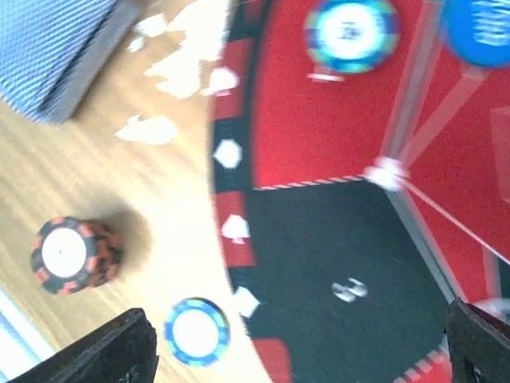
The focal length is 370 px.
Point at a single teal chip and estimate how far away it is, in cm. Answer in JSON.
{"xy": [197, 331], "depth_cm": 21.2}
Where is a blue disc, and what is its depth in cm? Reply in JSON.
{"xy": [497, 19], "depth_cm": 17.2}
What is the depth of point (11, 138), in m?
0.240
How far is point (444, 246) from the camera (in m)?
0.183
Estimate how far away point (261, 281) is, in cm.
20.4
